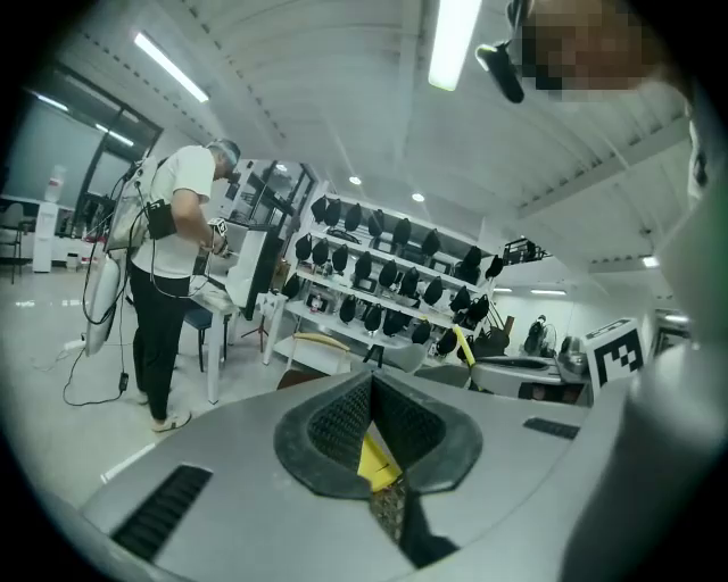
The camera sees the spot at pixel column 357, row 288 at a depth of 68 inches.
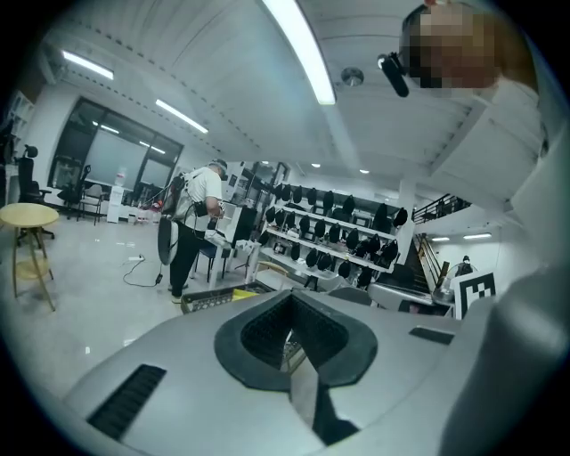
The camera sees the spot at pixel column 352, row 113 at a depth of 55 inches.
